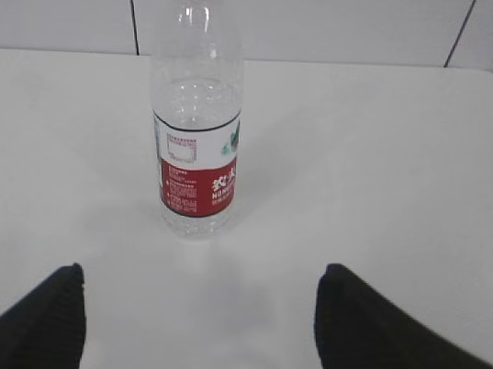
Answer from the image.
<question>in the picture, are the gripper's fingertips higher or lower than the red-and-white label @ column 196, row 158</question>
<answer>The gripper's fingertips are lower in the picture.</answer>
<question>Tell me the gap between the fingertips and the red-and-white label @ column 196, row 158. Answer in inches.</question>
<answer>Roughly 7.7 in.</answer>
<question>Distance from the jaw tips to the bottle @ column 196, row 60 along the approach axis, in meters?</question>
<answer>The bottle @ column 196, row 60 is 0.179 m ahead.</answer>
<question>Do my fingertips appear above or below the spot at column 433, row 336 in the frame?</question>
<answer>The fingertips appear above the spot at column 433, row 336 in the frame.</answer>
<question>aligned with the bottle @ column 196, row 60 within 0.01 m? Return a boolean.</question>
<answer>False</answer>
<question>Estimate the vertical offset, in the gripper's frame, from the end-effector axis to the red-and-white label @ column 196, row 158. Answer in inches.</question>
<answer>It's 1.4 in down.</answer>
